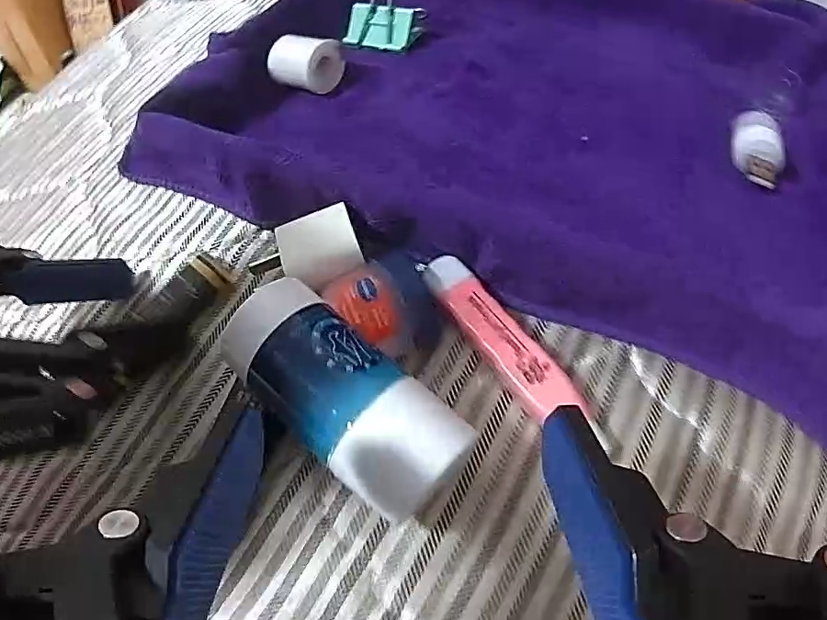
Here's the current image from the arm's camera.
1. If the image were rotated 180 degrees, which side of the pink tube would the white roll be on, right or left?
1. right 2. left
1
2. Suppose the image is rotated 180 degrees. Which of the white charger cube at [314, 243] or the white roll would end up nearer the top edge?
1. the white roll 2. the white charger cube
2
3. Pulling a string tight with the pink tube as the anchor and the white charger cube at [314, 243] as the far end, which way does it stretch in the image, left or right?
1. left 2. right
1
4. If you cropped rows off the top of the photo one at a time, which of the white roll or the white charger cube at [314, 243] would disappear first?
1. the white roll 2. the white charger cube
1
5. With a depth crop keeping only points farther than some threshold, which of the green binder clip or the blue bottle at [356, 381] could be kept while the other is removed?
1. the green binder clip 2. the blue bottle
1
